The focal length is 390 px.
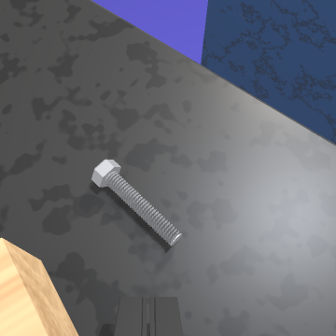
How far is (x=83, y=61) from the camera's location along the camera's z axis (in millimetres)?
167

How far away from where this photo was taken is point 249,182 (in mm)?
145

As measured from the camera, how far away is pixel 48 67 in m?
0.166

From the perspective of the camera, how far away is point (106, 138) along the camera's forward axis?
153 mm

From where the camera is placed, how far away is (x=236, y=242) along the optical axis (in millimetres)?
137

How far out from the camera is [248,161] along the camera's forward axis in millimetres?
149

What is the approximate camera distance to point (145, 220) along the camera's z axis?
0.140m

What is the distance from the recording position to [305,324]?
126mm

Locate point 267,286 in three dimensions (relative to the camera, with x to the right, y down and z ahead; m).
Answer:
(0.033, 0.039, 0.131)

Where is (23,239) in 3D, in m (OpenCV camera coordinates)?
(-0.051, 0.025, 0.137)

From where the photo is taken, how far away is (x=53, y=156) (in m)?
0.150
